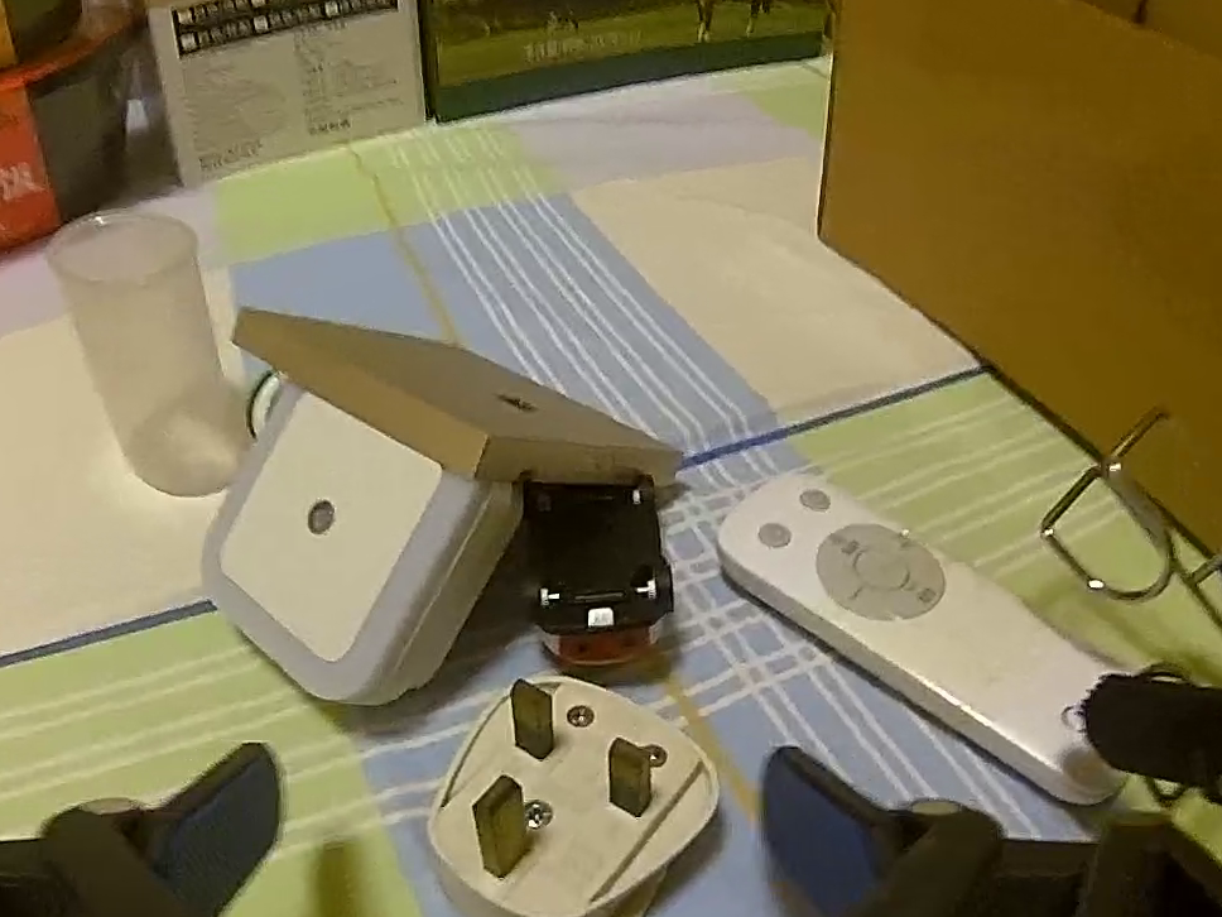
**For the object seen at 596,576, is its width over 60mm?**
no

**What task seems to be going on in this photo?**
A gripper seems to be reaching toward a plug among household items on a table, perhaps to pick it up.

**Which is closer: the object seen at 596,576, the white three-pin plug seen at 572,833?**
the white three-pin plug

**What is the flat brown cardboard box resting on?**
The flat brown box is leaning on top of the white rounded-square device and the black object beside it.

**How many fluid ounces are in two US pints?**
Two US pints contain 32 US fluid ounces.

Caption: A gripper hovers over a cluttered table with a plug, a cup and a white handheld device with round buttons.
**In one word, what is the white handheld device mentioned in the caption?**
Remote

